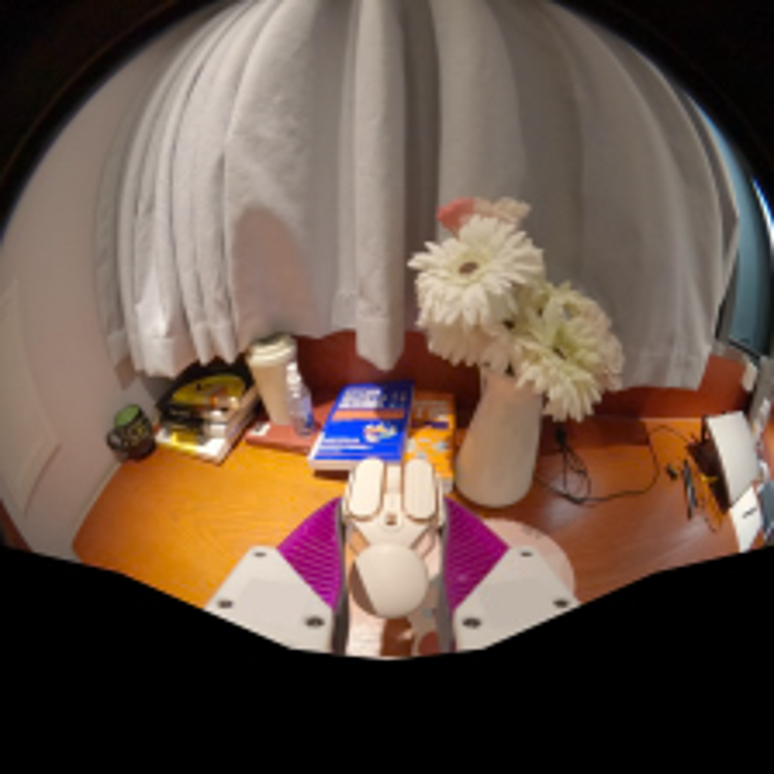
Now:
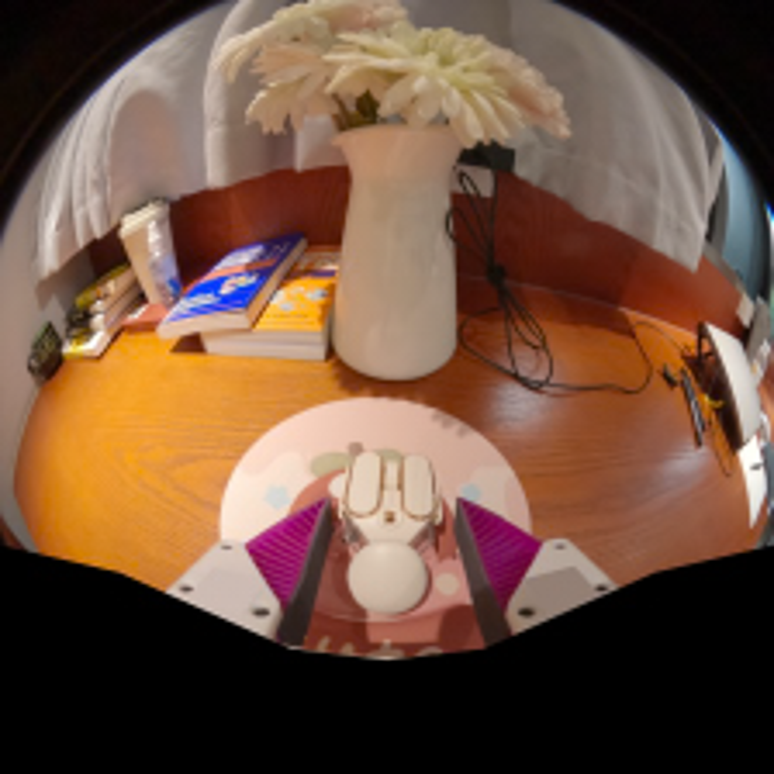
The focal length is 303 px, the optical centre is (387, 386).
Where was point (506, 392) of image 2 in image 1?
[559, 508]
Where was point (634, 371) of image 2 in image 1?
[645, 475]
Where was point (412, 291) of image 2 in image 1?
[516, 459]
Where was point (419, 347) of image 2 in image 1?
[514, 488]
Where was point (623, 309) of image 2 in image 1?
[643, 419]
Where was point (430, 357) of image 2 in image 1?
[518, 492]
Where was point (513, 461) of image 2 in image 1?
[565, 549]
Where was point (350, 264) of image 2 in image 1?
[479, 441]
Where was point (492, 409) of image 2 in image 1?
[553, 520]
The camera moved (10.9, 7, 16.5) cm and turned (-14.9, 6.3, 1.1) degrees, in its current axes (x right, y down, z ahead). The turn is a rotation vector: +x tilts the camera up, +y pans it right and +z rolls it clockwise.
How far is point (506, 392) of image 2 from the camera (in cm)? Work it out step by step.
In image 1: (559, 508)
Lens distortion: too large to triangulate
Depth: about 28.1 cm
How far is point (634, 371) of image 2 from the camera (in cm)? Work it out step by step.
In image 1: (645, 475)
Lens distortion: too large to triangulate
Depth: about 31.1 cm
